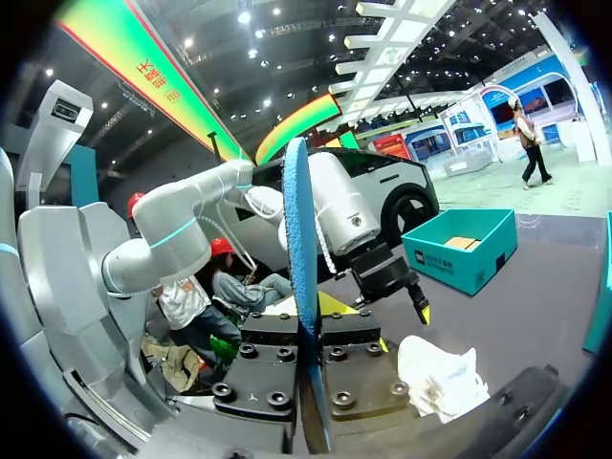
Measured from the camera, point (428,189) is 2.84 m away.
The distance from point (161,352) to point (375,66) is 8.68 m.
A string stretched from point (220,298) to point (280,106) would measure 6.65 m.
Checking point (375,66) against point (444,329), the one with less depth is point (444,329).
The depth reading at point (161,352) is 1.17 m.
